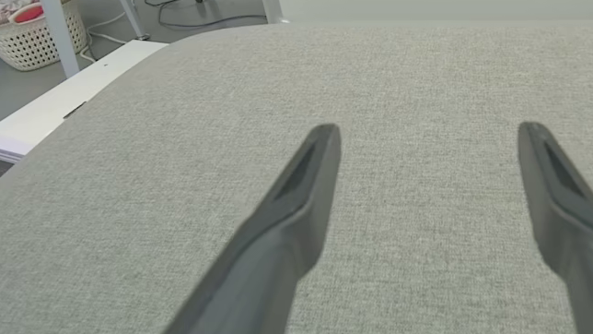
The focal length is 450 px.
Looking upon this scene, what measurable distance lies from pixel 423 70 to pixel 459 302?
0.194 metres

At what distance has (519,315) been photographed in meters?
0.186

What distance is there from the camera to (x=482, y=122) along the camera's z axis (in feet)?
0.894

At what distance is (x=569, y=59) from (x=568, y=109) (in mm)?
72

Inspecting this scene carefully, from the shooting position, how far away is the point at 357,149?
11.20 inches

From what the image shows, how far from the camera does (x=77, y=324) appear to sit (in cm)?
25.0

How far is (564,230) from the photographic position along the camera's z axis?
7.3 cm

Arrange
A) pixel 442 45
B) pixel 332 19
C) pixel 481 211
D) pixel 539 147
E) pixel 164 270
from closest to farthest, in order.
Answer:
1. pixel 539 147
2. pixel 481 211
3. pixel 164 270
4. pixel 442 45
5. pixel 332 19

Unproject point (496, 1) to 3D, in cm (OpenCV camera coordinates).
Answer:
(29.0, -24.2, 59.1)

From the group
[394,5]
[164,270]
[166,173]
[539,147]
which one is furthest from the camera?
[394,5]

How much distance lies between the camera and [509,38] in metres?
0.353

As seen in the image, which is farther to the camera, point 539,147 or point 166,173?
point 166,173

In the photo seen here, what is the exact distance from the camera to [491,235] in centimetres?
21.5

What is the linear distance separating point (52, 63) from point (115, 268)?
4.468 feet

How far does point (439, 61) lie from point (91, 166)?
26.3 centimetres

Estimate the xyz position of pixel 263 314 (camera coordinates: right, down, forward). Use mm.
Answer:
(-4, 21, 72)

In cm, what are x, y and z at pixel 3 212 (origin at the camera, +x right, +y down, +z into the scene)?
(-18.1, 2.7, 33.8)

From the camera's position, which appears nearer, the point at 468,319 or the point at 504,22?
the point at 468,319

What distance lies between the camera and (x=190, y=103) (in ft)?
1.250

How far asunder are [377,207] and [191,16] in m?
1.448

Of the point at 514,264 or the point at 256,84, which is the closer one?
the point at 514,264

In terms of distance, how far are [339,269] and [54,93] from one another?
2.643 ft

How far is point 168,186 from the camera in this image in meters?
0.308
